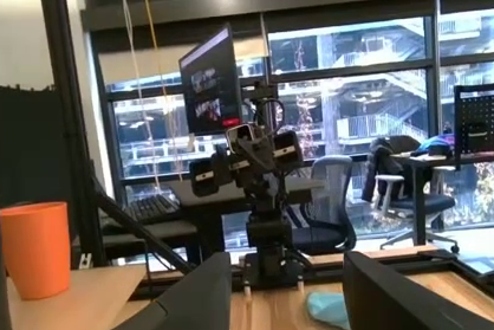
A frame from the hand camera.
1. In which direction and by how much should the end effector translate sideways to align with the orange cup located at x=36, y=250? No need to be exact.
left 26 centimeters
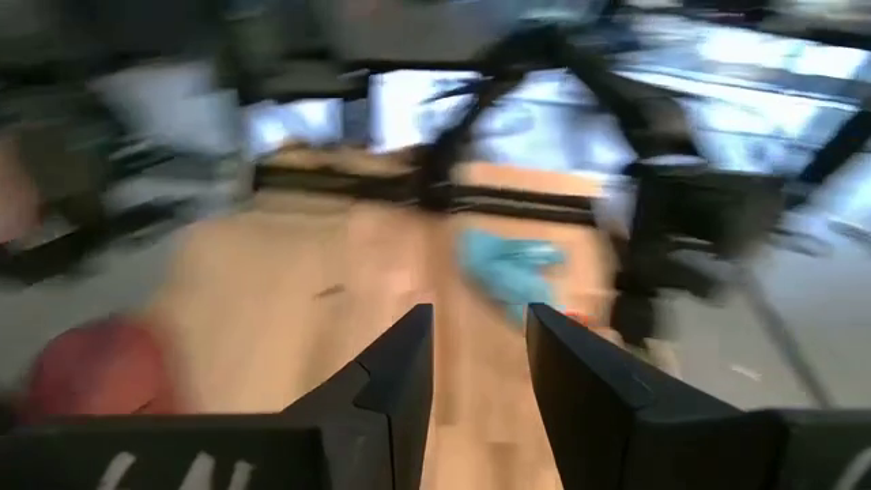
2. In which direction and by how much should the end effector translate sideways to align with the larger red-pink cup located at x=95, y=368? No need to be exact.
left 27 centimeters
